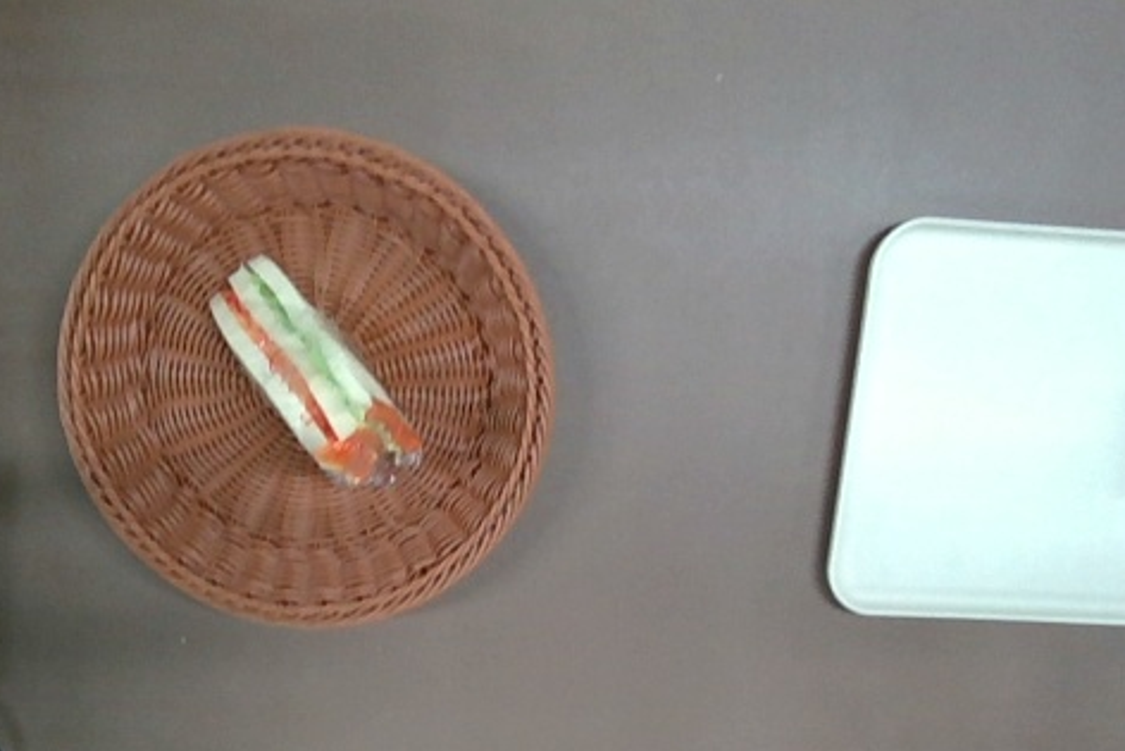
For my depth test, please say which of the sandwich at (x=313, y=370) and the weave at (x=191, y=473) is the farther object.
the weave

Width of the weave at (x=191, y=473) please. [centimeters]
29.1 centimeters

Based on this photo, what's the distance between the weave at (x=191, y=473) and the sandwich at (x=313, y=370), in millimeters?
151 millimeters

